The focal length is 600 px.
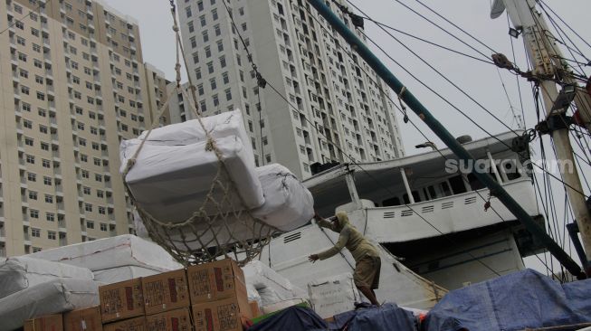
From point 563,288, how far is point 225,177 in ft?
12.3

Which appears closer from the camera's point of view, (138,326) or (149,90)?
(138,326)

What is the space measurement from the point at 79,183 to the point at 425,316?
5938cm

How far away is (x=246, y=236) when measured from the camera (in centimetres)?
760

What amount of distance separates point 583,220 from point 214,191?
9.97m

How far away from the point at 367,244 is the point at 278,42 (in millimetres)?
53130

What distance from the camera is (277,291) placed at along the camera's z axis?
12602 millimetres

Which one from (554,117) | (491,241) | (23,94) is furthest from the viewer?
(23,94)

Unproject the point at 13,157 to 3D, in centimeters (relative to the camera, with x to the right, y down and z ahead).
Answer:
(-2539, -69, 5428)

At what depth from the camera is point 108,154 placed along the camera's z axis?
66.4 metres

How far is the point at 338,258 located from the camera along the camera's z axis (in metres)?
17.0

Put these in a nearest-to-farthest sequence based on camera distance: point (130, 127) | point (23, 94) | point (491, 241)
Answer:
point (491, 241), point (23, 94), point (130, 127)

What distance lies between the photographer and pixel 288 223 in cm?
772

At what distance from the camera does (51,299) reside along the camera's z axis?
22.0 ft

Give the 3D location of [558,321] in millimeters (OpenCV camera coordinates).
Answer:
(2651, 1572, 6078)

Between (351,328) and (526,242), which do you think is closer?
(351,328)

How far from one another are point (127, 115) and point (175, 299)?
67993 mm

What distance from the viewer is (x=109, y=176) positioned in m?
64.8

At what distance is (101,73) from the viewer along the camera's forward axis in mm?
69938

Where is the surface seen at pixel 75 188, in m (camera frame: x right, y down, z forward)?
(-21.88, 2.30, 60.06)

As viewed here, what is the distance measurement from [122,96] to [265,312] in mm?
67250

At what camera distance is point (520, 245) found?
920 inches

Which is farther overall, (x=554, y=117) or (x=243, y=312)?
(x=554, y=117)
